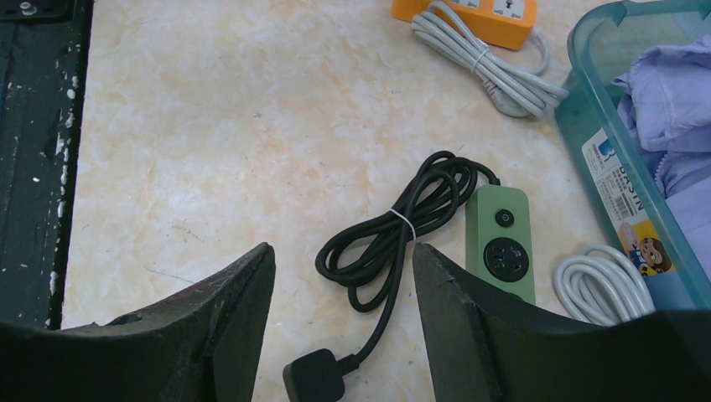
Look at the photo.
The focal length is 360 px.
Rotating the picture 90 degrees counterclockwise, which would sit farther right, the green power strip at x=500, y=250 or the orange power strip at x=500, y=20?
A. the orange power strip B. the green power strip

B

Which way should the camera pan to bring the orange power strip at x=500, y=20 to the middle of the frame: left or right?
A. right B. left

A

